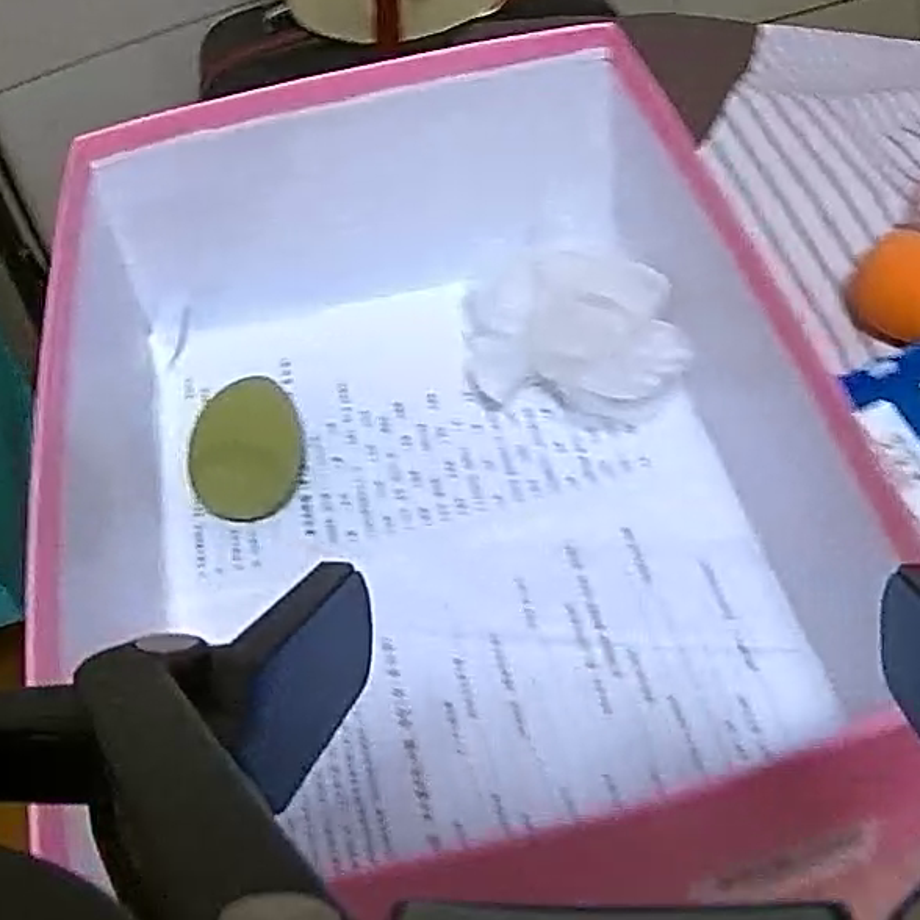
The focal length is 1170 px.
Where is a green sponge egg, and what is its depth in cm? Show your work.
Location: (246, 448)
Opposite edges: (246, 377), (246, 523)
Span in pixels = 523 - 377 = 146 px
True span: about 5.0 cm
Distance = focal length * true span / span in pixels = 1170 * 5.0 / 146 = 40.1 cm
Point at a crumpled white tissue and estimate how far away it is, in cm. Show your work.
Location: (578, 327)
Opposite edges: (568, 412), (586, 246)
Span in pixels = sqrt((586 - 568)^2 + (412 - 246)^2) = 167 px
True span: about 6.0 cm
Distance = focal length * true span / span in pixels = 1170 * 6.0 / 167 = 42.0 cm
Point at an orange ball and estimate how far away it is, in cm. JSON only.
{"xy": [914, 283], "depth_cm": 42.4}
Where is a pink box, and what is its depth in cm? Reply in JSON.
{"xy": [748, 280], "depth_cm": 32.5}
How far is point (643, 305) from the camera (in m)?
0.392
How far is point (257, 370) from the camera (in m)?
0.441
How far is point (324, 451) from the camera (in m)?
0.411
